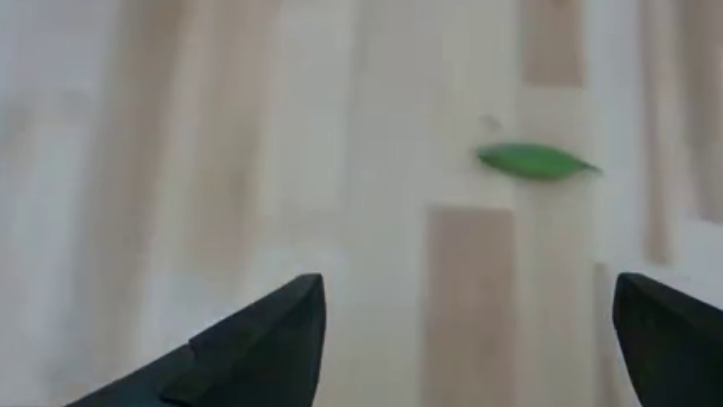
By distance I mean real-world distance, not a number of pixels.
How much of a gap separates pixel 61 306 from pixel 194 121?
10.7 centimetres

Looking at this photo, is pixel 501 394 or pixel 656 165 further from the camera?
pixel 656 165

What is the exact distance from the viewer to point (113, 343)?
26.4cm

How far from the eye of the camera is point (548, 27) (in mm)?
307

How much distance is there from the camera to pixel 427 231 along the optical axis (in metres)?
0.279

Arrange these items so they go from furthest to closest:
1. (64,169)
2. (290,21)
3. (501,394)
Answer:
(290,21) > (64,169) > (501,394)

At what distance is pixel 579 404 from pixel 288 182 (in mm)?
184

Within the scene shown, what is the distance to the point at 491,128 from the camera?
292 mm

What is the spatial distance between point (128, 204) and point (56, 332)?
0.066m

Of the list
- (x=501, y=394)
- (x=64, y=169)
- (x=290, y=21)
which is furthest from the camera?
(x=290, y=21)

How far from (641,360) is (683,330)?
1.5cm

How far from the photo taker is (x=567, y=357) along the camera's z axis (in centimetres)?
26.6

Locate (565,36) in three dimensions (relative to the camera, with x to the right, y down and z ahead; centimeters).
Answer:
(11.9, -9.7, 30.6)

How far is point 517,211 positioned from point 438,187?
0.144 ft

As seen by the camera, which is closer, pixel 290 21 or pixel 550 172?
pixel 550 172

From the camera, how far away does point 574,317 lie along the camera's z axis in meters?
0.270

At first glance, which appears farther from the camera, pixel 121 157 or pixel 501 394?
pixel 121 157

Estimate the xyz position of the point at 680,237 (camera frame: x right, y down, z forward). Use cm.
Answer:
(17.5, 1.9, 28.0)

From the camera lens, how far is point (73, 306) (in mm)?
268

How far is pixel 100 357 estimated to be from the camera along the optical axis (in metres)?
0.263

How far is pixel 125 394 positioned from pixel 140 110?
9.85 inches

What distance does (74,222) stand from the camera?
0.908ft

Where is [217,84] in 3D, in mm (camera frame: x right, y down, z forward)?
(-74, -62, 294)
